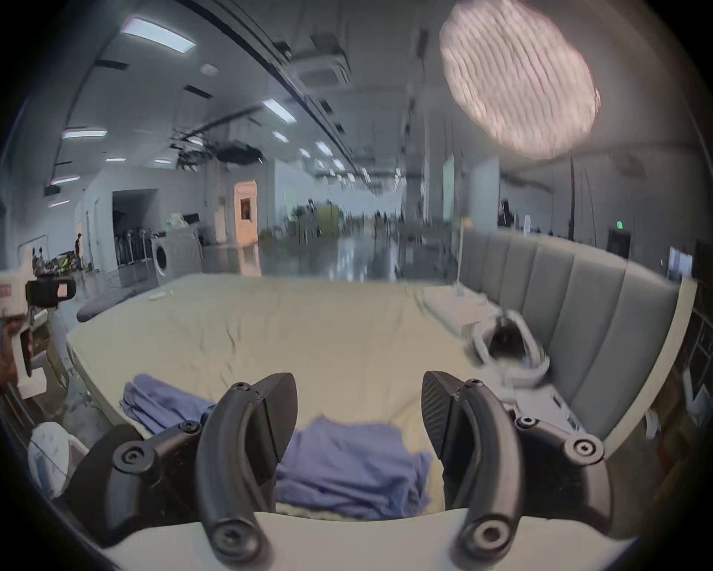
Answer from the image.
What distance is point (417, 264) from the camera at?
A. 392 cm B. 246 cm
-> A. 392 cm
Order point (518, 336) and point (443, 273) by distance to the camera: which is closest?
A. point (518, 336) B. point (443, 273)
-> A. point (518, 336)
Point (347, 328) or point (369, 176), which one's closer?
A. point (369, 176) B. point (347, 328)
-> B. point (347, 328)
